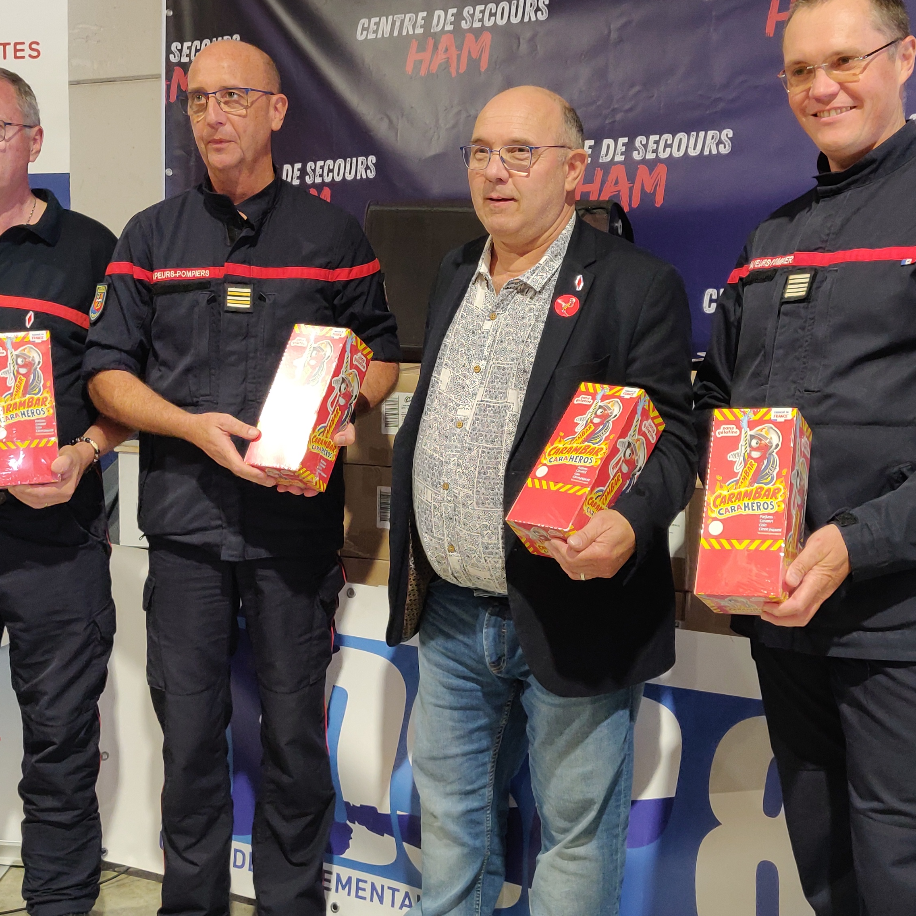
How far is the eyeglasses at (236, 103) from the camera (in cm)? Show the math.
Opposite edges: (186, 96), (276, 93)
Real span ≈ 16.5 cm
Span in pixels = sqrt((276 - 186)^2 + (96 - 93)^2) = 90 px
Focal length ≈ 1340 px
Distance = focal length * real span / span in pixels = 1340 * 16.5 / 90 = 245.7 cm
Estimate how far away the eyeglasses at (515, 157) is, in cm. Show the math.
Opposite edges: (469, 144), (571, 147)
Real span ≈ 16.8 cm
Span in pixels = sqrt((571 - 469)^2 + (147 - 144)^2) = 102 px
Distance = focal length * real span / span in pixels = 1340 * 16.8 / 102 = 220.7 cm
